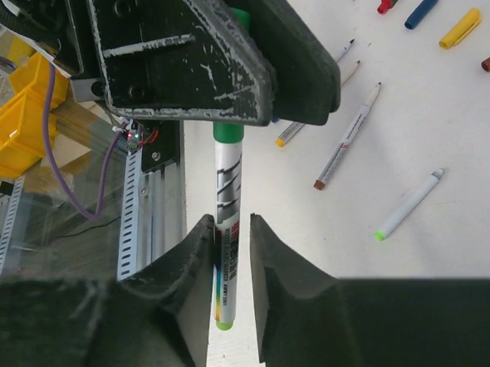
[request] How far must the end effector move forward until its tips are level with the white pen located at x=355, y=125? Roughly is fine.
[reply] Something like 0.18 m.
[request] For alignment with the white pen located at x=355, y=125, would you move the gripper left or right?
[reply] right
